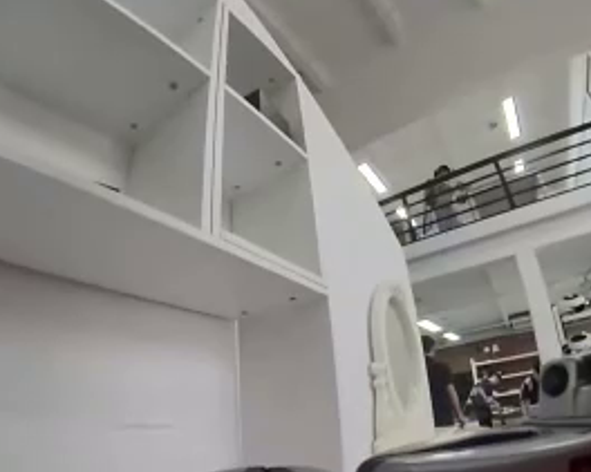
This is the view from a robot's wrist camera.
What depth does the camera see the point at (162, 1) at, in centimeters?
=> about 63 centimeters
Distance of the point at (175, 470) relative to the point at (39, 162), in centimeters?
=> about 51 centimeters
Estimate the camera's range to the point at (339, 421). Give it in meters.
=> about 0.51 meters
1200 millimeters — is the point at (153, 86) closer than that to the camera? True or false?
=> true
